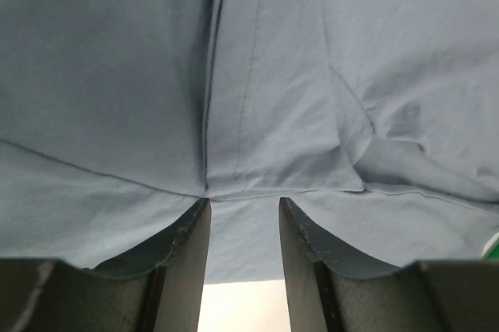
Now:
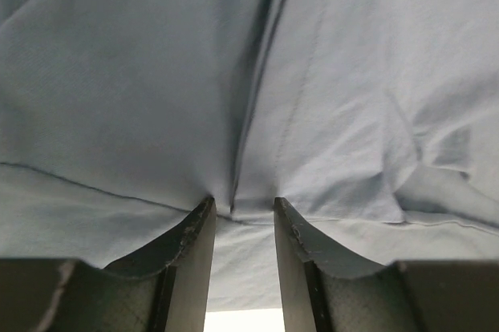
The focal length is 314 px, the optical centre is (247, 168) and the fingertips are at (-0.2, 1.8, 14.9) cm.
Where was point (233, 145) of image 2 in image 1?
[197, 123]
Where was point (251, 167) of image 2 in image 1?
[216, 144]
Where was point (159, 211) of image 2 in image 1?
[135, 189]
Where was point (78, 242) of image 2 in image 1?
[62, 217]
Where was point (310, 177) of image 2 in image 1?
[273, 151]
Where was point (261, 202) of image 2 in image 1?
[231, 178]
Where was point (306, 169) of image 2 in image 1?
[267, 143]
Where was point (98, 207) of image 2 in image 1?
[77, 183]
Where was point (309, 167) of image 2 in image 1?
[269, 141]
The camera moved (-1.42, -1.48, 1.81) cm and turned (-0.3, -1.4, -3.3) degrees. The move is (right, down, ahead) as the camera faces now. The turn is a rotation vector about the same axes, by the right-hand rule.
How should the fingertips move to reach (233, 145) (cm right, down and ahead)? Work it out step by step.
In image 1: (197, 123)
Lens distortion: small
Without the rotation = (197, 123) rotated by (0.3, 1.4, 3.3) degrees = (208, 119)
Disparity in y = 119 - 145 = -26 px
Pixels from centre = 119 - 168 = -49 px
Depth = (focal length × move down - pixels from centre × move ahead) / disparity = (314 × (-1.48) - (-49) × 1.81) / (-26) = (-464.72 - (-88.69)) / (-26) = -376.03 / (-26) = 14.5 cm
Right of the camera = (x - centre x) × depth / focal length = (233 - 247) × 14.5 / 314 = -0.6 cm
Down from the camera = (y - centre y) × depth / focal length = (145 - 168) × 14.5 / 314 = -1.1 cm
Offset = (right, down, depth) - fingertips = (-0.6, -1.1, 14.5) - (-0.2, 1.8, 14.9) = (-0.4, -2.9, -0.4) cm
Between the fingers? no
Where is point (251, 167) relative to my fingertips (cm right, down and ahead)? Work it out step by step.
In image 1: (216, 144)
Lens distortion: small
Without the rotation = (216, 144) rotated by (0.3, 1.4, 3.3) degrees = (225, 141)
Disparity in x = 225 - 251 = -26 px
Pixels from centre = 225 - 247 = -22 px
Depth = (focal length × move right - pixels from centre × move ahead) / disparity = (314 × (-1.42) - (-22) × 1.81) / (-26) = (-445.88 - (-39.82)) / (-26) = -406.06 / (-26) = 15.6 cm
Right of the camera = (x - centre x) × depth / focal length = (251 - 247) × 15.6 / 314 = 0.2 cm
Down from the camera = (y - centre y) × depth / focal length = (167 - 168) × 15.6 / 314 = 0.0 cm
Offset = (right, down, depth) - fingertips = (0.2, 0.0, 15.6) - (-0.2, 1.8, 14.9) = (0.4, -1.8, 0.7) cm
Between the fingers? no
